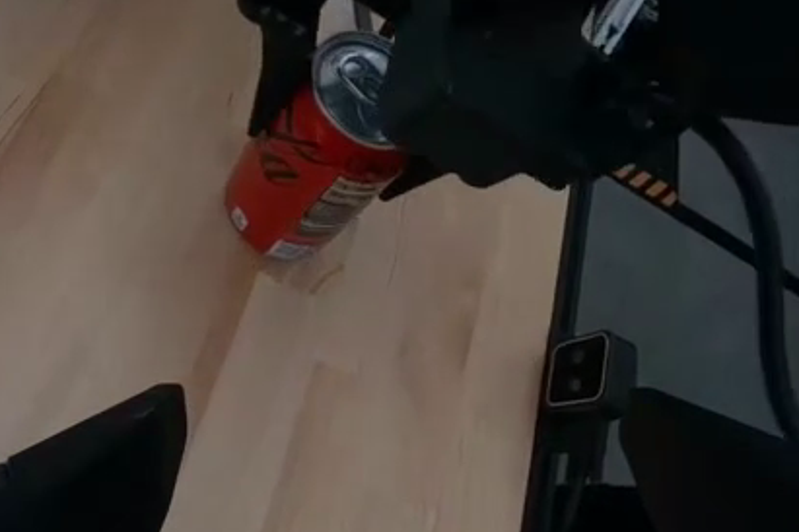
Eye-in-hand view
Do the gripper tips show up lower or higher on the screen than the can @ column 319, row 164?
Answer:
Lower
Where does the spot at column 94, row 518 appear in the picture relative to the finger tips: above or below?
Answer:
Below
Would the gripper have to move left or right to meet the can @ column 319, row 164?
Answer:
Left
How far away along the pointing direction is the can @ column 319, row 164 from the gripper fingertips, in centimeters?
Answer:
17cm
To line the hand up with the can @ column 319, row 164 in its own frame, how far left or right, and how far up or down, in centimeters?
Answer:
Left by 2cm; up by 2cm
